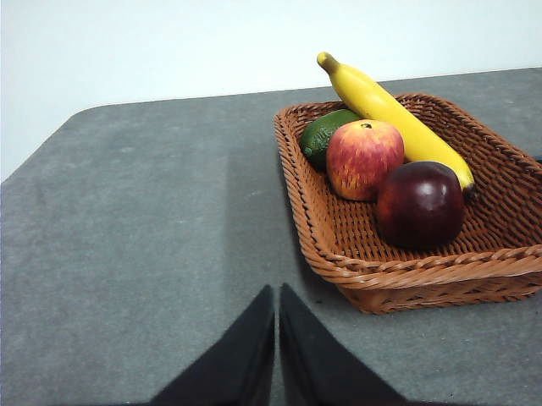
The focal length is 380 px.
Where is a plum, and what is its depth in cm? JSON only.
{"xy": [421, 204], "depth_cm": 26.1}
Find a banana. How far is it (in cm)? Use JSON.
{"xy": [389, 110], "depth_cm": 38.7}
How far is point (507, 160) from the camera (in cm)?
31.8
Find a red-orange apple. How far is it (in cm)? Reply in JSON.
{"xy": [364, 158], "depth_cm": 32.3}
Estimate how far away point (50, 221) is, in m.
0.379
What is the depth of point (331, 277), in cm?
21.4
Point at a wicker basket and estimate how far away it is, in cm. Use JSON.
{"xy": [339, 258], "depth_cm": 21.6}
